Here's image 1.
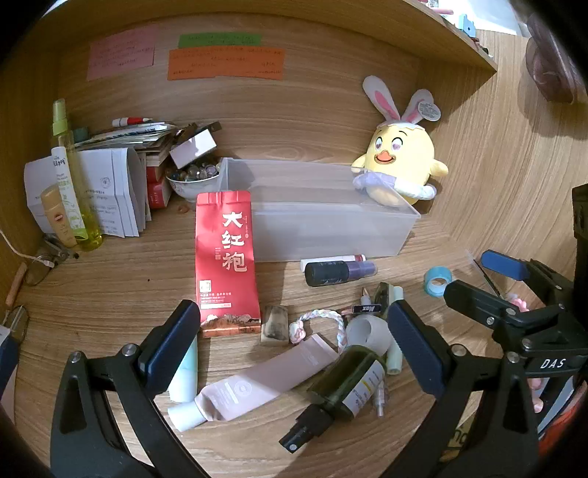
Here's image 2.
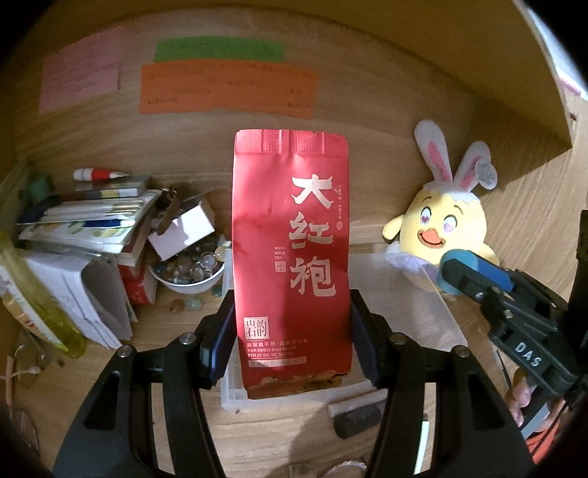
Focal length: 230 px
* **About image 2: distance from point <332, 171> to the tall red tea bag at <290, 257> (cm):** 4.4
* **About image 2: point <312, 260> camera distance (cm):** 10.1
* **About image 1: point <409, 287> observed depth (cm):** 26.1
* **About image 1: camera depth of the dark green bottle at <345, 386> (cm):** 12.3
